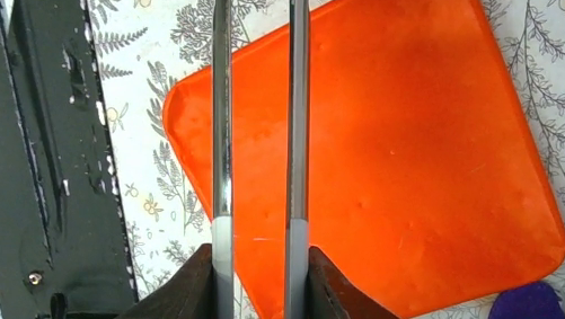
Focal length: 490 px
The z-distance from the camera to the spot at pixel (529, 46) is 26 centimetres.
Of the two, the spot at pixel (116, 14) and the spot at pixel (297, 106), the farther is the spot at pixel (116, 14).
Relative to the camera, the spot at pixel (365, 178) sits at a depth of 28 centimetres.
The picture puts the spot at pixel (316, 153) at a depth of 28 centimetres.
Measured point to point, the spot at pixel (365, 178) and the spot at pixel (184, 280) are 19 centimetres apart.
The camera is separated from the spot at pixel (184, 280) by 11 centimetres.
